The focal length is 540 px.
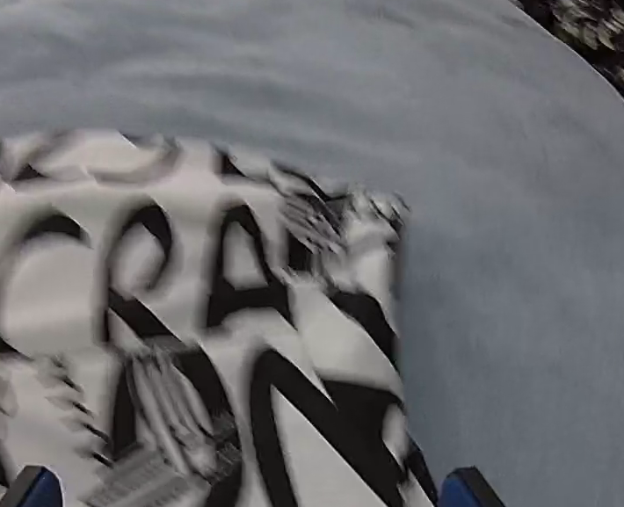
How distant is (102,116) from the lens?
0.440 m

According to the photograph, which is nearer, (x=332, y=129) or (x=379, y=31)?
(x=332, y=129)

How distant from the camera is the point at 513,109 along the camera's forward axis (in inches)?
17.64

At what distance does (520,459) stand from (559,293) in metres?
0.116

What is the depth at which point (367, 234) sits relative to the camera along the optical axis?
31.3 cm

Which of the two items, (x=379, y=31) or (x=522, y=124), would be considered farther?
(x=379, y=31)

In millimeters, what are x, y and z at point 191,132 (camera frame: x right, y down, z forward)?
(-95, -100, 421)

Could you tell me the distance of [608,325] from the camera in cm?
29.1

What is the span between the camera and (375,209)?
1.108 feet

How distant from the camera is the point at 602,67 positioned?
2.421ft

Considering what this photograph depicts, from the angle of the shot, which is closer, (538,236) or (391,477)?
(391,477)

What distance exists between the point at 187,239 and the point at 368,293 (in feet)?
0.322

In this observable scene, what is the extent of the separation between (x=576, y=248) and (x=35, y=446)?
1.127 feet

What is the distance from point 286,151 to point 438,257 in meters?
0.145

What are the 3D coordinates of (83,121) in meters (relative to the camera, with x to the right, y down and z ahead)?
(-0.196, -0.121, 0.435)

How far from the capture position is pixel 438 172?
0.385m

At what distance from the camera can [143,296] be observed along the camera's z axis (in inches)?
10.12
